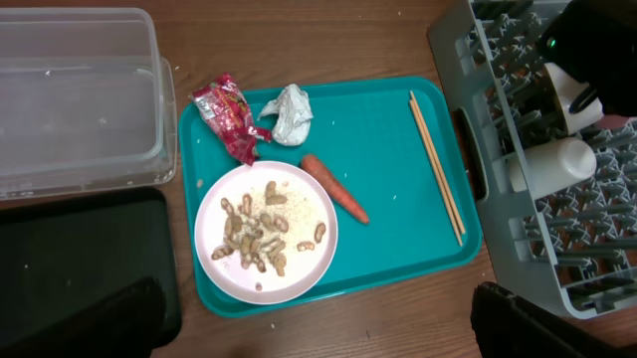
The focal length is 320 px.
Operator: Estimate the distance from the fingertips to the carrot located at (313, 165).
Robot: 36 cm
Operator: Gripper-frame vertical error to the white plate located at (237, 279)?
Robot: 23 cm down
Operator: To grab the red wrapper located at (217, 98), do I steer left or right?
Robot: Left
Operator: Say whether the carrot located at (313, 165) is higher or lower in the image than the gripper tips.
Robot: Higher
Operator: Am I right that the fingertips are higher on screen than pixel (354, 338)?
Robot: Yes
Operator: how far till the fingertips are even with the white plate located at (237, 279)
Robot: 25 cm
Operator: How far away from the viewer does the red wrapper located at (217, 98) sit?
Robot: 44 cm
